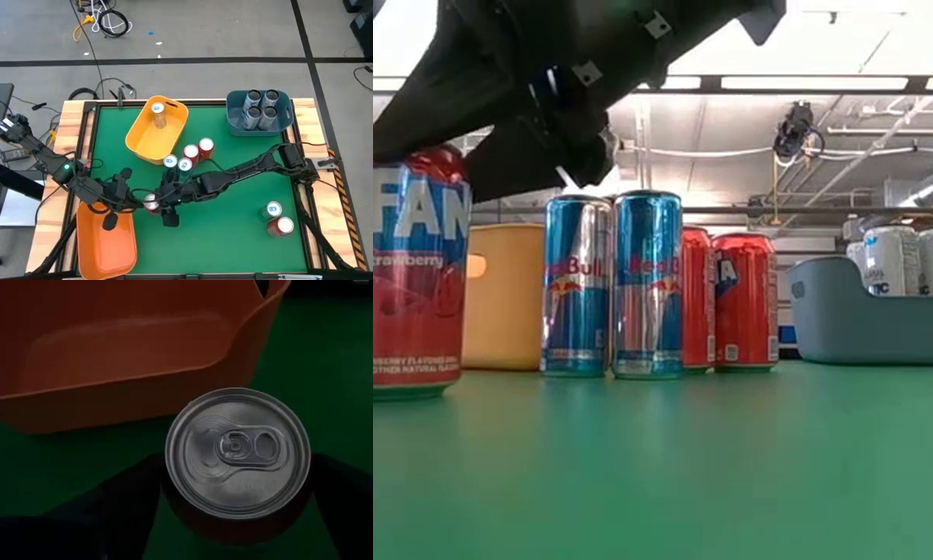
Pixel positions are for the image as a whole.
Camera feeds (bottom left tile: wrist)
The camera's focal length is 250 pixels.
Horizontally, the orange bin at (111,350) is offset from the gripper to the left.
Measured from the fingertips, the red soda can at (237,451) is 1.4 centimetres away.
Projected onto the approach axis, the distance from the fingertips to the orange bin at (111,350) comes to 20.1 centimetres.
